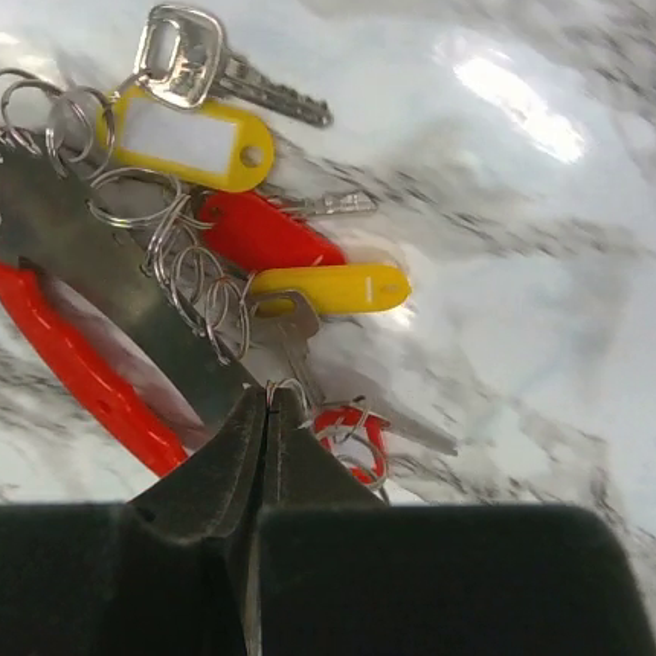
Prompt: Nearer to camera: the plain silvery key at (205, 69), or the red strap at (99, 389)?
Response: The plain silvery key.

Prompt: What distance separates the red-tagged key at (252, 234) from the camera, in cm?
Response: 17.1 centimetres.

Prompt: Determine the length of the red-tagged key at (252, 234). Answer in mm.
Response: 34 millimetres.

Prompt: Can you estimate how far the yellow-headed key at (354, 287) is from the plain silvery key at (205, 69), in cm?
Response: 7.1 centimetres.

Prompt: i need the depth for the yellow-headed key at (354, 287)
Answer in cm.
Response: 17.2 centimetres.

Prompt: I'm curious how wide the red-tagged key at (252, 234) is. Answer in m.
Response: 0.019 metres.

